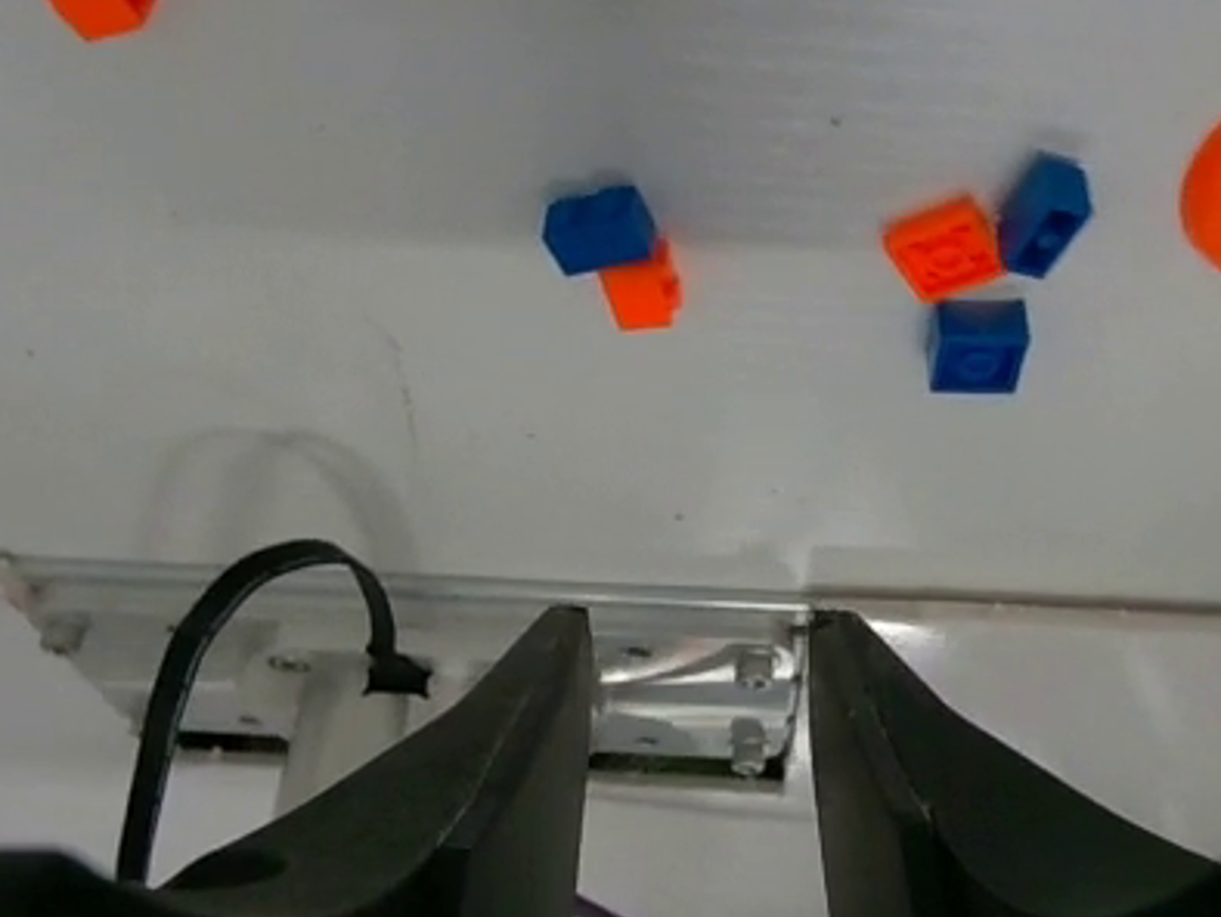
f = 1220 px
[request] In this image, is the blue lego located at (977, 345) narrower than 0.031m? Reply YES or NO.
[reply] YES
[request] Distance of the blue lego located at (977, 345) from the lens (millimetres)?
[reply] Estimated at 211mm.
